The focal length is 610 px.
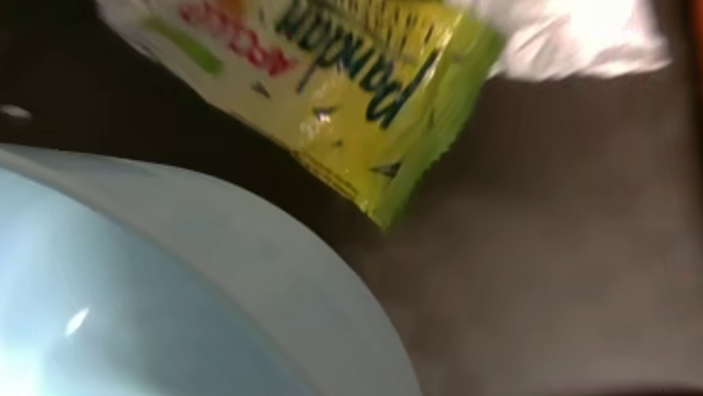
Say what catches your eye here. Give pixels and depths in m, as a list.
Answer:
- green-yellow wrapper [326,40]: 0.159 m
- small light blue dish [81,363]: 0.125 m

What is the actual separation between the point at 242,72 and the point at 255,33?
0.01m

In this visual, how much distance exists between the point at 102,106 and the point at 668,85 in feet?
0.50

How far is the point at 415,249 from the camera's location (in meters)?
0.17

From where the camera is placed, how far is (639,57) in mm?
142

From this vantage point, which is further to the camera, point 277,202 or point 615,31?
point 277,202

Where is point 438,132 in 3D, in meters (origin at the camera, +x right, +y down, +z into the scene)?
(0.022, -0.016, 0.154)

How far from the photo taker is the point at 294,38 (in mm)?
160

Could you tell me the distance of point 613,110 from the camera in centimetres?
15.3

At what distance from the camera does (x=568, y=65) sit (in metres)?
0.14

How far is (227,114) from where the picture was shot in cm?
16.3

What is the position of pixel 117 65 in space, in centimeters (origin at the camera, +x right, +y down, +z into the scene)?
(-6.3, -3.6, 17.9)

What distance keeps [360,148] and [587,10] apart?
0.06m

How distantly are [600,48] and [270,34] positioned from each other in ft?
0.26

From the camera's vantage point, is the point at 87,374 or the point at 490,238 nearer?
the point at 87,374

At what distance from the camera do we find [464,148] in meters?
0.16

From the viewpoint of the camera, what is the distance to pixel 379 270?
0.17m
